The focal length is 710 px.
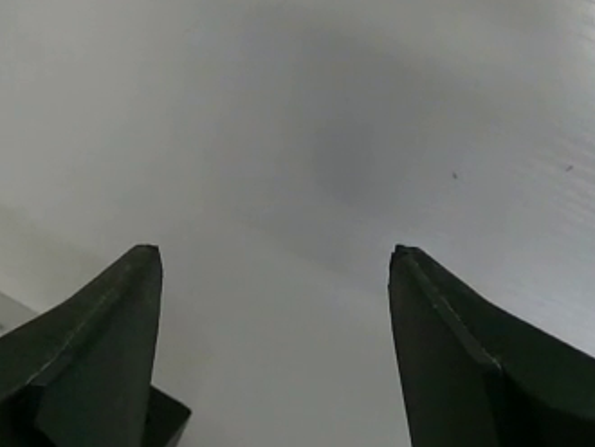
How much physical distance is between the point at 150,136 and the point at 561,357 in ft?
0.81

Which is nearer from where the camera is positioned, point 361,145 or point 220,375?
point 361,145

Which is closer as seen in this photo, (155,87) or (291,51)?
(291,51)

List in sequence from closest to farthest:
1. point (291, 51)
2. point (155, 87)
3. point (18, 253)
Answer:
point (291, 51) < point (155, 87) < point (18, 253)

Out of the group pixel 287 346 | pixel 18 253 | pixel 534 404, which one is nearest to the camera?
pixel 534 404

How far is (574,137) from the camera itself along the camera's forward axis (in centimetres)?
25.3

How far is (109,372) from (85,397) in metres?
0.01

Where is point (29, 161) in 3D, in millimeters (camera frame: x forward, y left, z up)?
(335, 128, 30)

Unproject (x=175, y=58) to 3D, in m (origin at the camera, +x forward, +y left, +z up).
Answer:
(0.293, 0.051, 0.069)

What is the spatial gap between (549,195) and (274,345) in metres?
0.14

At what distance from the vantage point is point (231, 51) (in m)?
0.28

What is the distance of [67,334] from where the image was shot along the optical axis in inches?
3.80

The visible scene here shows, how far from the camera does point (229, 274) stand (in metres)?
0.32

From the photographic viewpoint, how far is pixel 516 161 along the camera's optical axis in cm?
26.2

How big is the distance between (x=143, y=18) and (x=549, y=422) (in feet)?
0.87

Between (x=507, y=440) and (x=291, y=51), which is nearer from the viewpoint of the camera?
(x=507, y=440)

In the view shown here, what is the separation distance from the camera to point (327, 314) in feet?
1.01

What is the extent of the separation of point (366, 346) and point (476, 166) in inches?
3.62

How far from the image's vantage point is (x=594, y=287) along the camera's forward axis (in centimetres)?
26.8

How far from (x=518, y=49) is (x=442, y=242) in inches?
3.13

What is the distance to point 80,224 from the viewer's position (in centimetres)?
33.6

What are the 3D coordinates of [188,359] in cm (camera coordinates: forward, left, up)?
(34.1, 5.2, -6.4)

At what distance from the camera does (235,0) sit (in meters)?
0.28
